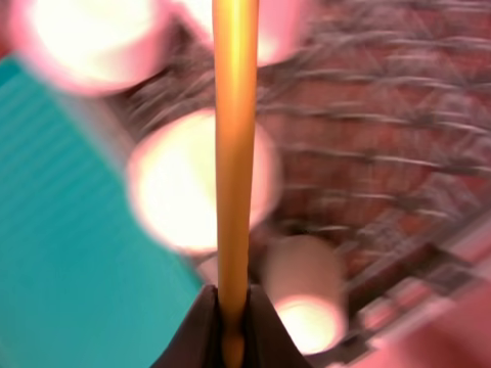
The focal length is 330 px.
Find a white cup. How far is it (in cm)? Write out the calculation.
Position in the image: (303, 272)
Endpoints: (284, 238), (337, 343)
Apparent span = sqrt((337 - 284)^2 + (343 - 238)^2) = 118 px
Real span ≈ 9.8 cm
Distance from the camera = focal length * real span / apparent span = 330 * 9.8 / 118 = 27.4 cm
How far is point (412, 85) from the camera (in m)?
0.320
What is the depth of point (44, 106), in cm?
37.5
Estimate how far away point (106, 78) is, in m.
0.258
